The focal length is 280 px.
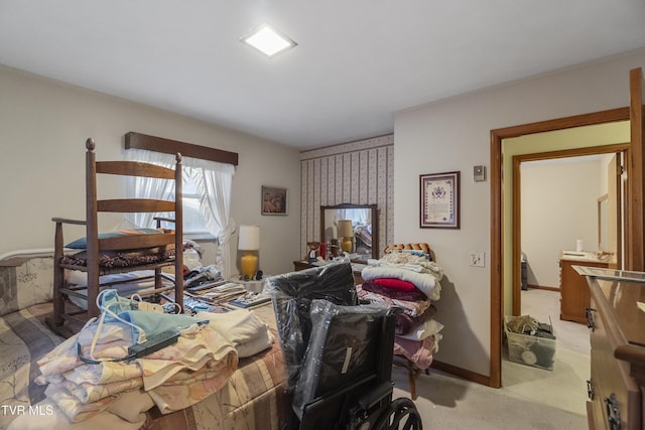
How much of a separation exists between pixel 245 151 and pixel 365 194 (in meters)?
1.71

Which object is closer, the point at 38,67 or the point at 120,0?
the point at 120,0

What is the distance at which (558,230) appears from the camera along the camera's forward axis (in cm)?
533

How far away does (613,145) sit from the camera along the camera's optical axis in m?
2.86

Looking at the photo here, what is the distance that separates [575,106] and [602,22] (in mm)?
598

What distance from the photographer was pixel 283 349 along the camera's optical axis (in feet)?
3.89

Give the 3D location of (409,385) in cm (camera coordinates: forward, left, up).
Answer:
(229, -72, -141)

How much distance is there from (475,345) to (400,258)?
3.21 feet

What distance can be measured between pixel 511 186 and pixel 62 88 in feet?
15.2

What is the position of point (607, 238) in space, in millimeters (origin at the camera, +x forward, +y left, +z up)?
(4375, -4506, -367)

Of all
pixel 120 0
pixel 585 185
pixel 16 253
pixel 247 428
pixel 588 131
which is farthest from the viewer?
pixel 585 185

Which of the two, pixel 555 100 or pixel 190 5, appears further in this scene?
pixel 555 100

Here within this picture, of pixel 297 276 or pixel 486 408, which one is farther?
pixel 486 408

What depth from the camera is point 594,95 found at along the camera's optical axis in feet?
6.32

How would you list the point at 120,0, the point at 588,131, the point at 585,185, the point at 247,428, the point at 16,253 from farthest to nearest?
the point at 585,185 > the point at 588,131 > the point at 16,253 > the point at 120,0 > the point at 247,428

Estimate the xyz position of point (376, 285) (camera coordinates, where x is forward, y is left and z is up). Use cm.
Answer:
(236, -46, -60)

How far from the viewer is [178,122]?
301 centimetres

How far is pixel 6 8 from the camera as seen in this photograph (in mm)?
1474

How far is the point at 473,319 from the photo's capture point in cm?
239

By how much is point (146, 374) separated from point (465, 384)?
2.50 m

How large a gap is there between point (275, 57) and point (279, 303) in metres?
1.64

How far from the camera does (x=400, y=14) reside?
1.49m

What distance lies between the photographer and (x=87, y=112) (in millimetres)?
2432
